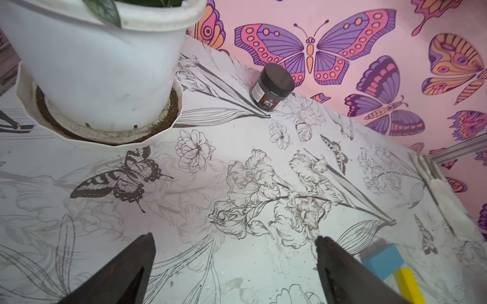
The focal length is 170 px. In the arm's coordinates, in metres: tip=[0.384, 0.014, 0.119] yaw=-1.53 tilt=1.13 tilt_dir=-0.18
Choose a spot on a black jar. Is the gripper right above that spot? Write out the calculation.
Black jar: pixel (273, 88)
Where the gripper would land: (195, 260)
Offset right in the picture ~ 0.093 m
Offset up in the picture ~ 0.249 m
Picture right, in the arm's axes = (cos(yaw), sin(yaw)) = (cos(-1.53), sin(-1.53)) = (0.041, -0.999)
Picture up, in the arm's axes = (-sin(yaw), cos(yaw)) = (0.999, 0.041)
Move = offset right * picture right + offset up * picture up = 0.093 * (0.041, -0.999) + 0.249 * (0.999, 0.041) = (0.253, -0.083) m
Target = tip + move = (0.384, 0.014) + (0.253, -0.083) = (0.637, -0.069) m
Distance to move = sqrt(0.253**2 + (-0.083)**2) = 0.266 m
Lined up (within 0.02 m)? 0.266 >= 0.02, so no
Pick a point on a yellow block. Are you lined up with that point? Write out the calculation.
Yellow block: pixel (403, 274)
Where the gripper would land: (195, 260)
Offset right in the picture ~ 0.342 m
Offset up in the picture ~ -0.011 m
Picture right, in the arm's axes = (cos(yaw), sin(yaw)) = (cos(-1.53), sin(-1.53)) = (0.041, -0.999)
Picture up, in the arm's axes = (-sin(yaw), cos(yaw)) = (0.999, 0.041)
Move = offset right * picture right + offset up * picture up = 0.342 * (0.041, -0.999) + (-0.011) * (0.999, 0.041) = (0.003, -0.342) m
Target = tip + move = (0.384, 0.014) + (0.003, -0.342) = (0.387, -0.328) m
Distance to move = sqrt(0.003**2 + (-0.342)**2) = 0.342 m
Lined up (within 0.02 m)? 0.342 >= 0.02, so no
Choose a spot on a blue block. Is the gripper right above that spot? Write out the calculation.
Blue block: pixel (386, 262)
Where the gripper would land: (195, 260)
Offset right in the picture ~ 0.310 m
Offset up in the picture ~ 0.004 m
Picture right, in the arm's axes = (cos(yaw), sin(yaw)) = (cos(-1.53), sin(-1.53)) = (0.041, -0.999)
Picture up, in the arm's axes = (-sin(yaw), cos(yaw)) = (0.999, 0.041)
Move = offset right * picture right + offset up * picture up = 0.310 * (0.041, -0.999) + 0.004 * (0.999, 0.041) = (0.017, -0.310) m
Target = tip + move = (0.384, 0.014) + (0.017, -0.310) = (0.401, -0.296) m
Distance to move = sqrt(0.017**2 + (-0.310)**2) = 0.310 m
Lined up (within 0.02 m)? 0.310 >= 0.02, so no
